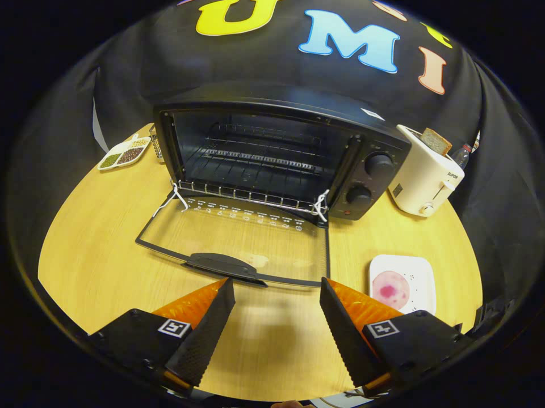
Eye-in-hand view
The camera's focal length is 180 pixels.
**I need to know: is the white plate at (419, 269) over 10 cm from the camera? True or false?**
True.

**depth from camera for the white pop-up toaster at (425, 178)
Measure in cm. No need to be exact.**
27 cm.

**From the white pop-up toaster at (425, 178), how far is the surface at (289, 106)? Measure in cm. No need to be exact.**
32 cm.

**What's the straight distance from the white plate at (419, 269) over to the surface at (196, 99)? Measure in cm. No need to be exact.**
46 cm.

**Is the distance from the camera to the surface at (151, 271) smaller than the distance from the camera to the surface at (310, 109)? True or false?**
False.

